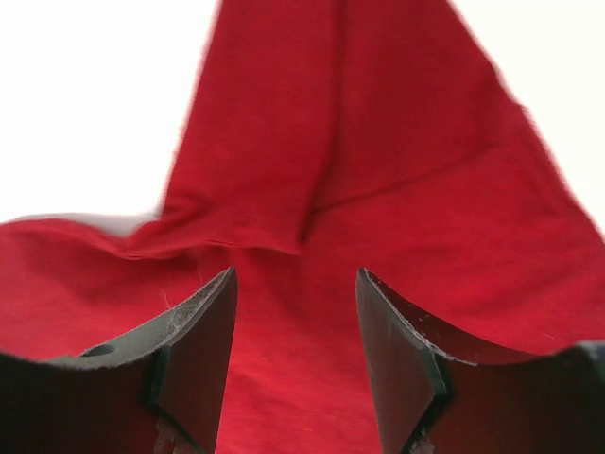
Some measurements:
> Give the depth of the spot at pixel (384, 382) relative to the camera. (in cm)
10.2 cm
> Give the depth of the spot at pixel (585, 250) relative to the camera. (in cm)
15.8 cm
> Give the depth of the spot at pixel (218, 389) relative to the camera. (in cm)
11.4 cm
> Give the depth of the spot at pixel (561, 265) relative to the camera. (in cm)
16.3 cm
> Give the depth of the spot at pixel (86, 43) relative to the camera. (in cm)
19.6 cm
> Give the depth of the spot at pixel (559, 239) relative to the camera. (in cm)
15.9 cm
